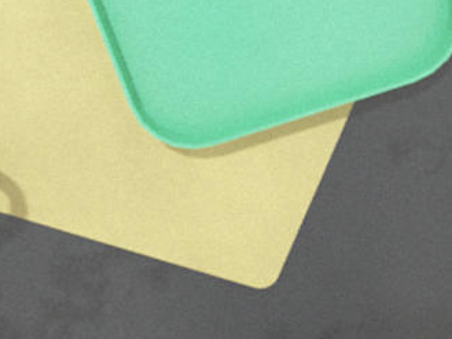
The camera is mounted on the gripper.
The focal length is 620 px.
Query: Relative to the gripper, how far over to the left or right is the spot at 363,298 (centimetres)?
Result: 9.1 right
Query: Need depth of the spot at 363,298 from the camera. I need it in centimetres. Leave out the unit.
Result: 41.2
